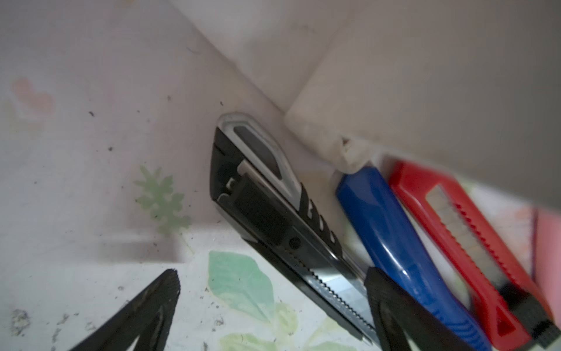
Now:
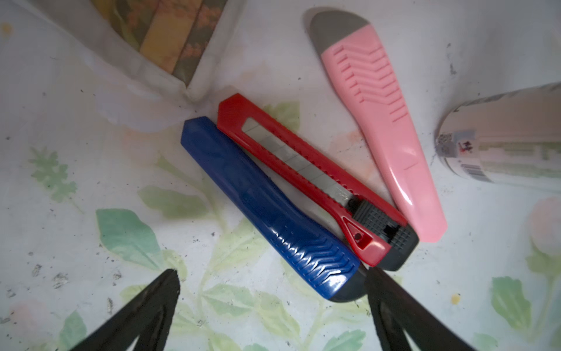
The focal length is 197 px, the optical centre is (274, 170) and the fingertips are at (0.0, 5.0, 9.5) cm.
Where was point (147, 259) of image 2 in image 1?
[257, 310]
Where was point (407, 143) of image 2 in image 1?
out of view
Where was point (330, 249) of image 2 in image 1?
[469, 330]
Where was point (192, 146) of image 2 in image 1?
[351, 200]
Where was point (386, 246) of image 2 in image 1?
[527, 338]
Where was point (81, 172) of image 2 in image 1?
[200, 206]
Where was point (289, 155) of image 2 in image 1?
[462, 230]
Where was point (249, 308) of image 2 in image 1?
out of view
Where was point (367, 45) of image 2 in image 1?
out of view
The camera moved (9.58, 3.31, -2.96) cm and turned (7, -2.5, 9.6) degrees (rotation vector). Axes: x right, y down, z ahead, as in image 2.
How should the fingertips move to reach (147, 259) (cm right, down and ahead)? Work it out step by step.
Same point in image 1: (257, 310)
Lens distortion: small
With the camera's turn undone = (257, 310) rotated by (-7, 2.5, -9.6) degrees = (292, 350)
Disparity in x = 292 − 147 = 145 px
Pixels from centre = 292 − 274 = 18 px
Depth = (focal length × move right − pixels from centre × move ahead) / disparity = (197 × 9.58 − 18 × (-2.96)) / 145 = (1887.26 − (-53.28)) / 145 = 1940.54 / 145 = 13.4 cm
Right of the camera ≈ -8.6 cm
Down from the camera ≈ 5.7 cm
Offset = (right, down, depth) − fingertips = (-8.6, 5.7, 13.4) − (0.0, 5.0, 9.5) = (-8.6, 0.7, 3.9) cm
Between the fingers? no
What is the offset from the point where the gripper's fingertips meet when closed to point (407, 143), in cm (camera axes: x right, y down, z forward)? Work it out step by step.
Same point in image 1: out of view, so can't triangulate
Estimated depth ≈ 12.5 cm
Right of the camera = (x − centre x) × depth / focal length = (407 − 274) × 12.5 / 197 = 8.4 cm
Down from the camera = (y − centre y) × depth / focal length = (143 − 170) × 12.5 / 197 = -1.7 cm
Offset = (right, down, depth) − fingertips = (8.4, -1.7, 12.5) − (0.0, 5.0, 9.5) = (8.4, -6.7, 3.0) cm
Between the fingers? no
